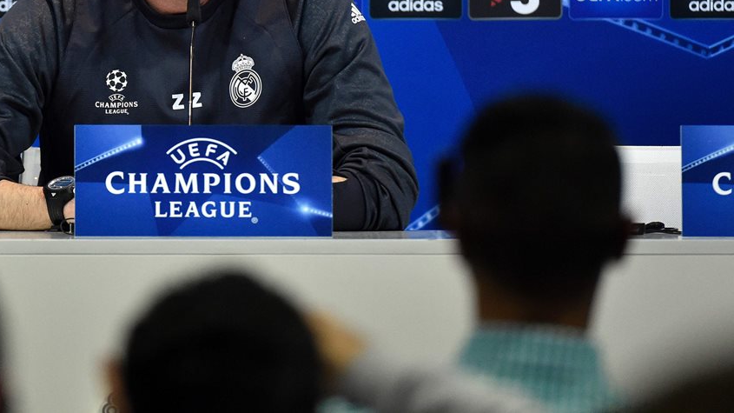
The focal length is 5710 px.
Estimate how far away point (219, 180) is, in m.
8.271
